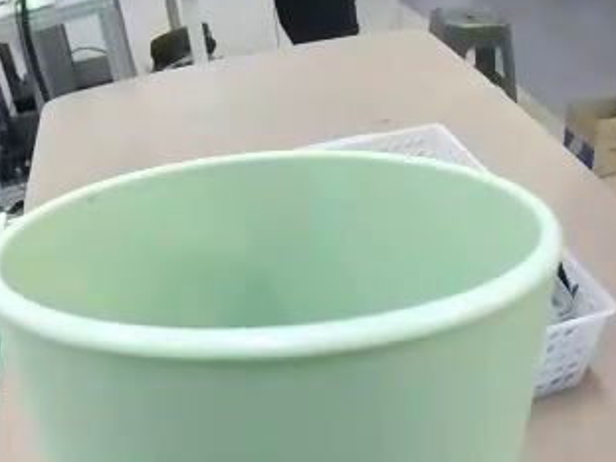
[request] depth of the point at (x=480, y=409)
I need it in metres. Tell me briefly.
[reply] In this image, the depth of the point at (x=480, y=409) is roughly 0.072 metres.
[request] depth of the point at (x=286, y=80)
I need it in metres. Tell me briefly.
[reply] In this image, the depth of the point at (x=286, y=80) is roughly 1.005 metres.
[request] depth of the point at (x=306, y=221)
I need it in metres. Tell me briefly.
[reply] In this image, the depth of the point at (x=306, y=221) is roughly 0.125 metres.
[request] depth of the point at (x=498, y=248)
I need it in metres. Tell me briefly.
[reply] In this image, the depth of the point at (x=498, y=248) is roughly 0.104 metres.
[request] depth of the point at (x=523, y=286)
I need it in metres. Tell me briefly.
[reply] In this image, the depth of the point at (x=523, y=286) is roughly 0.070 metres.
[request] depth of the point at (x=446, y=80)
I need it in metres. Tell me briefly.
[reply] In this image, the depth of the point at (x=446, y=80) is roughly 0.887 metres.
